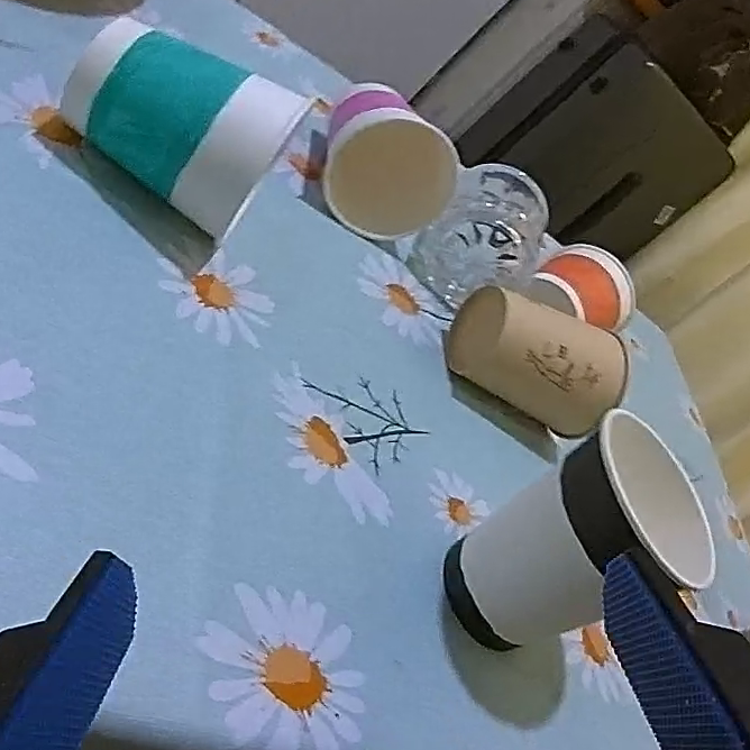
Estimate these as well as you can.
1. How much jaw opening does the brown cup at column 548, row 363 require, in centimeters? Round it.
Around 6 cm.
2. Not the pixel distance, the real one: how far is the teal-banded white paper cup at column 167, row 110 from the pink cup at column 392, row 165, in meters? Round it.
Around 0.15 m.
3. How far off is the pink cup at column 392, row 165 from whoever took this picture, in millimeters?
Around 369 mm.
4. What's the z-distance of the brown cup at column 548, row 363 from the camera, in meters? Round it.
Around 0.36 m.
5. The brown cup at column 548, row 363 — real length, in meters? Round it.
Around 0.10 m.
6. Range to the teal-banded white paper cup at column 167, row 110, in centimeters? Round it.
Around 25 cm.
